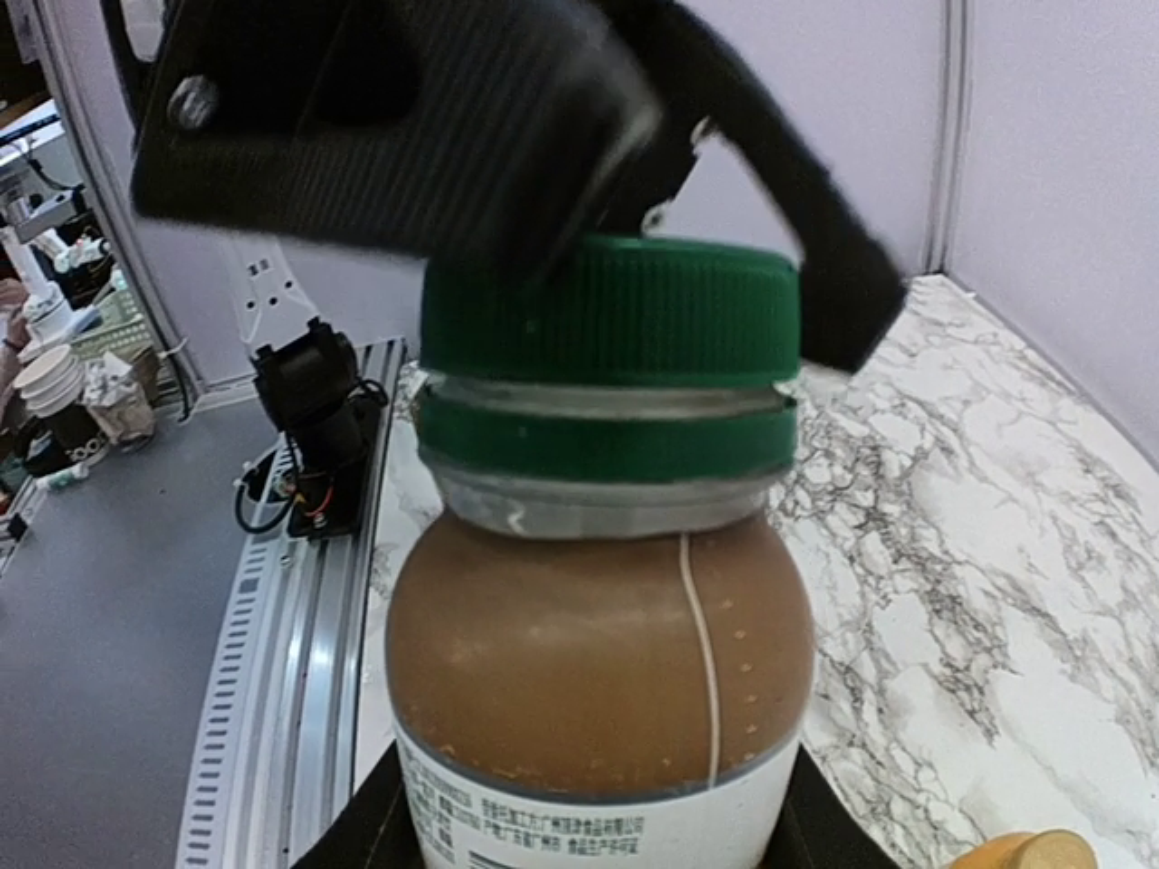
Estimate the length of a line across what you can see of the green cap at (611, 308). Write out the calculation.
True span ≈ 1.3 cm
Endpoints: (609, 384), (614, 237)
Span in pixels = √((614 − 609)² + (384 − 237)²) = 147 px
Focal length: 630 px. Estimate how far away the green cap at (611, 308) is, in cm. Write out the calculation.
Depth = focal length × true span ÷ span in pixels = 630 × 1.3 ÷ 147 = 5.6 cm
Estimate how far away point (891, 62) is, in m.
0.594
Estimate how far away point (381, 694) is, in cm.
37.9
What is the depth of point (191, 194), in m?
0.065
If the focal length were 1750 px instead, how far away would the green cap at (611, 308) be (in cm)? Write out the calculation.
Depth = focal length × true span ÷ span in pixels = 1750 × 1.3 ÷ 147 = 15.5 cm
